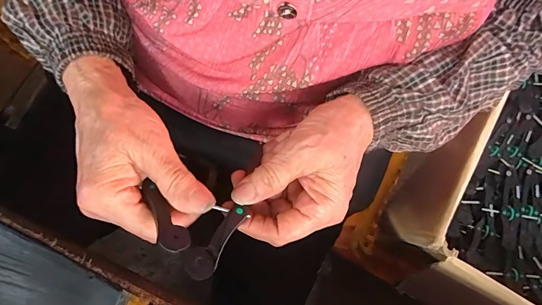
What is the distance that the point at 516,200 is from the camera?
0.488 m

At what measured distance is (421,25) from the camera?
0.226m

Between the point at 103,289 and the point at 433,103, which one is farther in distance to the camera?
the point at 433,103

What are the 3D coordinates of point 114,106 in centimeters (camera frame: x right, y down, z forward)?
(-9.8, -2.8, 21.3)

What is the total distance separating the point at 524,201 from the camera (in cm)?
49.1

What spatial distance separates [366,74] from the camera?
26.7 centimetres

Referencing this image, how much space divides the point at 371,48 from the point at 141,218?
188 mm

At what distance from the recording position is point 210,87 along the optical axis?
0.961 feet

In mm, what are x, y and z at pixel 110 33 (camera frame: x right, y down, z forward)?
(-120, -89, 256)

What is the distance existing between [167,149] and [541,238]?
0.533 m

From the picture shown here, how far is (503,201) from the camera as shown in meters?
0.488

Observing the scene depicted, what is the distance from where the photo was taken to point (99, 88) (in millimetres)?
219

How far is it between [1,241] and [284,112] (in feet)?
0.754

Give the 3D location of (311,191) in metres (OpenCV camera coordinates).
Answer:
(0.027, 0.026, 0.231)

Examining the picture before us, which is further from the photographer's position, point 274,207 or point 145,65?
point 145,65

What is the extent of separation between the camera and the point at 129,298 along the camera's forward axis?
0.666 ft

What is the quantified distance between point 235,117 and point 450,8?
0.192 meters

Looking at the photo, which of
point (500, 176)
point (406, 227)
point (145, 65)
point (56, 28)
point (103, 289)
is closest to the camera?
point (103, 289)

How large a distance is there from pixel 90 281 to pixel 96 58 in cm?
14.4

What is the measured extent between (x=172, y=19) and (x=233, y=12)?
0.169 feet

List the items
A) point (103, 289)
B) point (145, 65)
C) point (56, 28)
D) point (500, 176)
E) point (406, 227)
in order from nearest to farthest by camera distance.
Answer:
point (103, 289) < point (56, 28) < point (145, 65) < point (406, 227) < point (500, 176)

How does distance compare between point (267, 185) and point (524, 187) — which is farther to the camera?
point (524, 187)

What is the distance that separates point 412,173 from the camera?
445 mm
